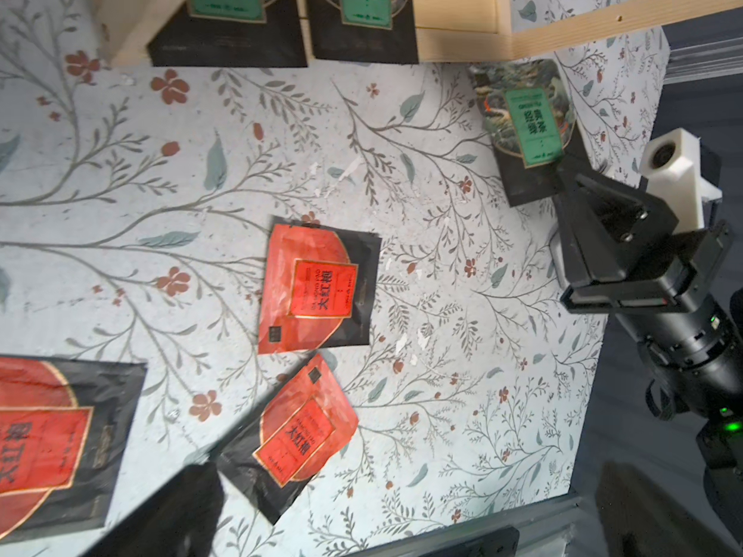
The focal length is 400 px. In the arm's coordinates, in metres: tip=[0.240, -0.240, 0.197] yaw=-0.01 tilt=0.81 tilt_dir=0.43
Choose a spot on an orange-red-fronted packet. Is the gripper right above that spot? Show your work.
Orange-red-fronted packet: pixel (304, 426)
Where the gripper would land: (181, 315)
Error right in the image ≈ 0.069 m
Error up in the image ≈ -0.087 m
Image right, in the arm's axes = (cos(yaw), sin(yaw)) = (cos(-0.01), sin(-0.01)) = (1.000, -0.010)
Image up, in the arm's axes = (-sin(yaw), cos(yaw)) = (0.010, 1.000)
Move = error right × image right + error up × image up = 0.069 × (1.000, -0.010) + (-0.087) × (0.010, 1.000) = (0.068, -0.088) m
Goal = tip + move = (0.240, -0.240) + (0.068, -0.088) = (0.308, -0.328) m
Distance to move = √(0.068² + (-0.088)²) = 0.111 m
Lined up (within 0.02 m)? 0.111 ≥ 0.02, so no
